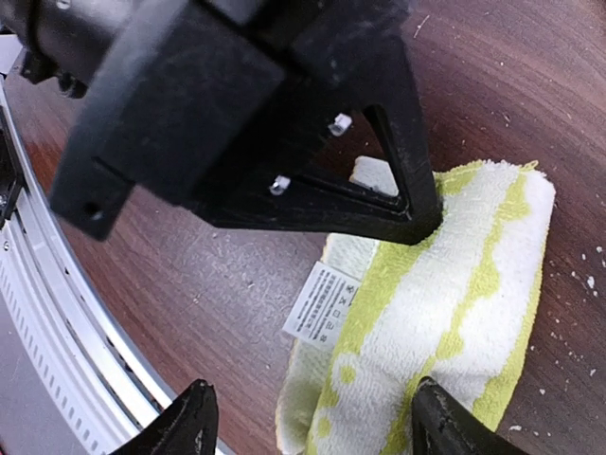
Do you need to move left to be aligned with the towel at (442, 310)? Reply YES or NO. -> NO
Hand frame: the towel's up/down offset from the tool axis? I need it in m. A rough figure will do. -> up 0.03
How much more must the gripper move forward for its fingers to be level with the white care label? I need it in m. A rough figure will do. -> 0.03
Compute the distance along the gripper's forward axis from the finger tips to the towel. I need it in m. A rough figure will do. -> 0.01
